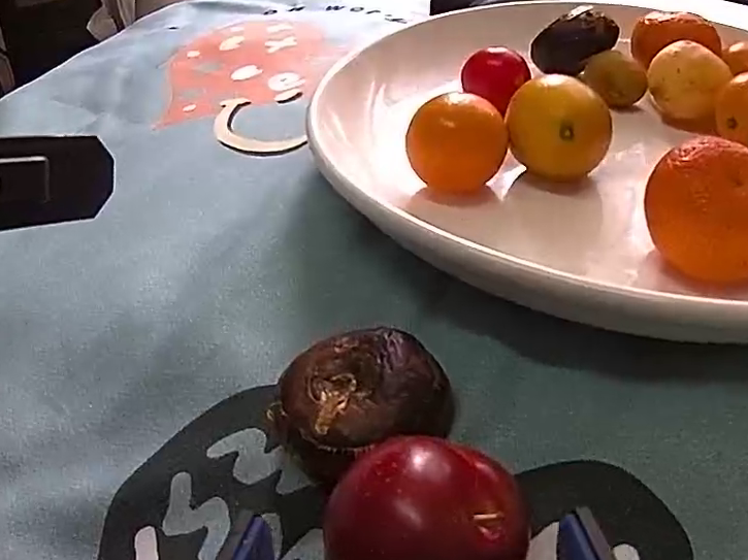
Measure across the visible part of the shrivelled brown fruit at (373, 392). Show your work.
Actual size: about 4.2 cm
Endpoints: (278, 438), (439, 361)
Size in the image = sqrt((439 - 278)^2 + (438 - 361)^2) = 178 px
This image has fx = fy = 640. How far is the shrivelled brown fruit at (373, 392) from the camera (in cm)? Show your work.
Distance = focal length * actual size / size in the image = 640 * 4.2 / 178 = 15.1 cm
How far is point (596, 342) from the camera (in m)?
0.171
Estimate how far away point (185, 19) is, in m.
0.419
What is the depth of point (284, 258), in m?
0.210
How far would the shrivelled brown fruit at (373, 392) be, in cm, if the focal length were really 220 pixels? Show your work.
Distance = focal length * actual size / size in the image = 220 * 4.2 / 178 = 5.2 cm
